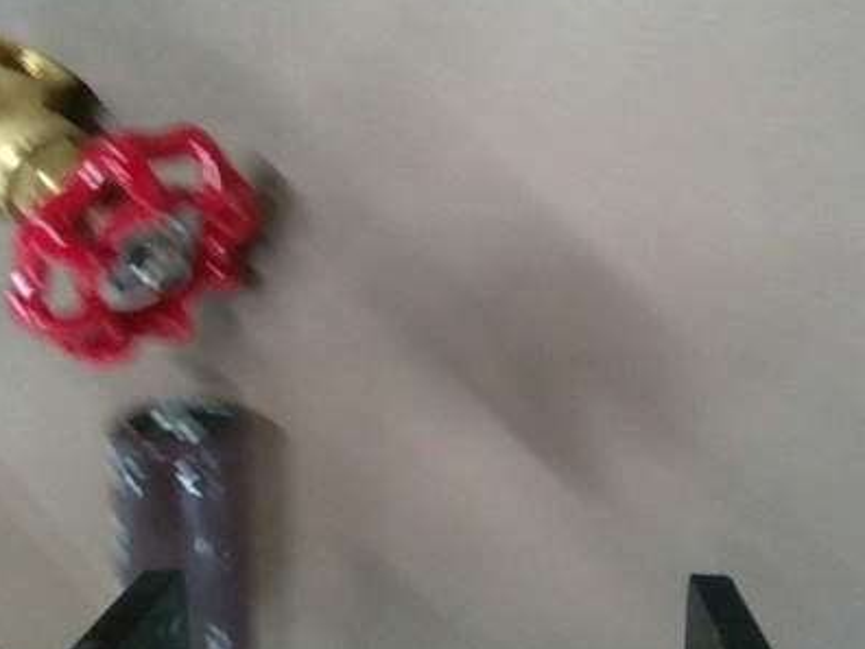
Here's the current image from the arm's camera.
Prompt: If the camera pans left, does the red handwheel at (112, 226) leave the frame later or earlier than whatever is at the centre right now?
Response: later

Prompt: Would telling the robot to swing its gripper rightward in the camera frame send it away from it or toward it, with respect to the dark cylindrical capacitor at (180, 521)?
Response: away from it

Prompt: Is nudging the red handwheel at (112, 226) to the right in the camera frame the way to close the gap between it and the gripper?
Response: yes

